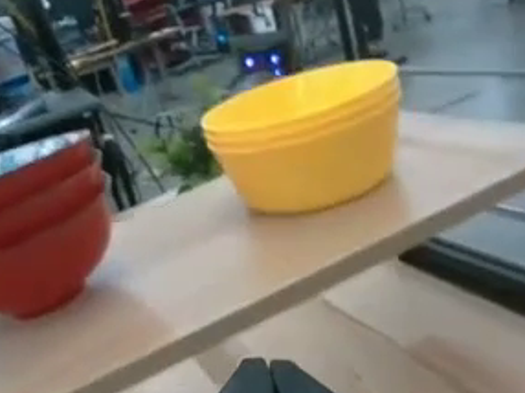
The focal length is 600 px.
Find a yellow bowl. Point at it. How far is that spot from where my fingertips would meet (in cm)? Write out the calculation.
Where the fingertips would meet: at (265, 377), depth ≈ 10.9 cm
Yellow bowl: at (303, 175), depth ≈ 32.8 cm
Forward = object depth − fingertip depth = 32.8 − 10.9 = 21.9 cm
Right of the fingertips ≈ 4.2 cm
Down from the fingertips ≈ -7.4 cm
Total distance = √(forward² + right² + down²) = √(21.9² + 4.2² + (-7.4)²) = 23.5 cm
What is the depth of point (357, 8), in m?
3.717
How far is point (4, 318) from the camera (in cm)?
34.1
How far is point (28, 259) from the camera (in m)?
0.285
